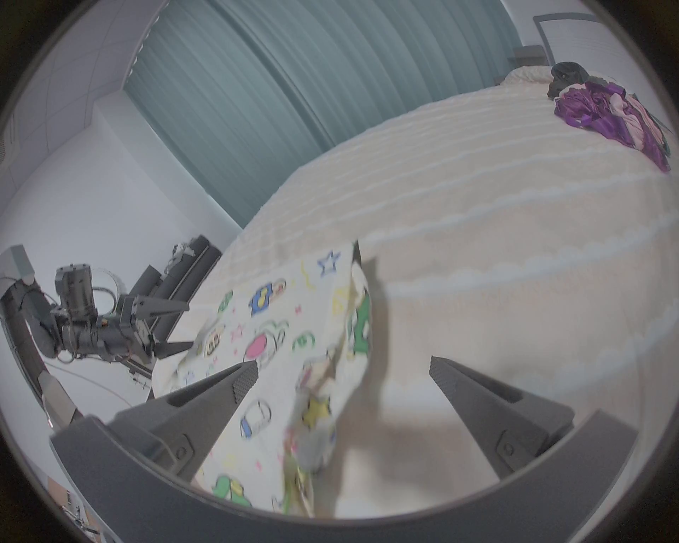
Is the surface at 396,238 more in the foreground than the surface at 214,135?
yes

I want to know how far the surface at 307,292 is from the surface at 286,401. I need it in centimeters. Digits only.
8.8

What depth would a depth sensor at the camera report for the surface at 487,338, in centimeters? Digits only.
8.6

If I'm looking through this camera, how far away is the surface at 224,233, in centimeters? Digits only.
201.5

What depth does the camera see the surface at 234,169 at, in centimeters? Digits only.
157.9

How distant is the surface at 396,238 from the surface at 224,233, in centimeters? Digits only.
238.0

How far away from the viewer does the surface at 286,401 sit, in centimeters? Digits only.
9.2

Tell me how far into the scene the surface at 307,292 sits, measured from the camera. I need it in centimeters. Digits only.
15.9

